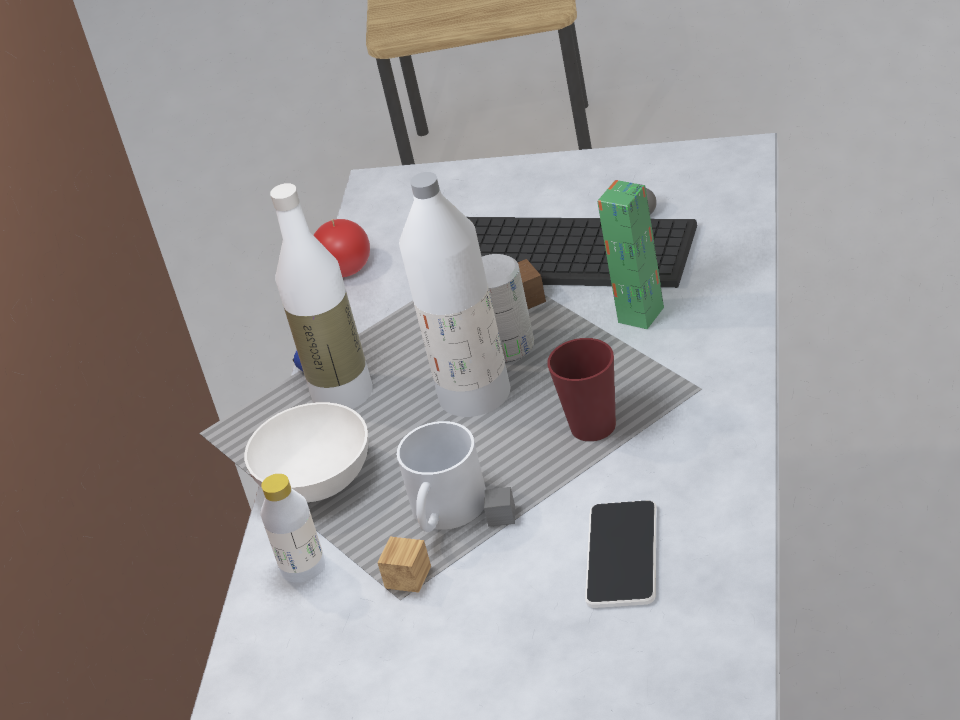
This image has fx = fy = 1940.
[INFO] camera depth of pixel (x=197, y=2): 5.31m.
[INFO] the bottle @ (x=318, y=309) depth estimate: 2.26m.
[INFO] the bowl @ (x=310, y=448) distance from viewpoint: 2.30m.
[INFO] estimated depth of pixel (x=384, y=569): 2.09m.
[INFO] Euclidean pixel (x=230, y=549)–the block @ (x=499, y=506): 1.11m.
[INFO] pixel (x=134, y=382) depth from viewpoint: 2.79m.
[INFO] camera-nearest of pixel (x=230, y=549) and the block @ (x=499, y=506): The block @ (x=499, y=506).
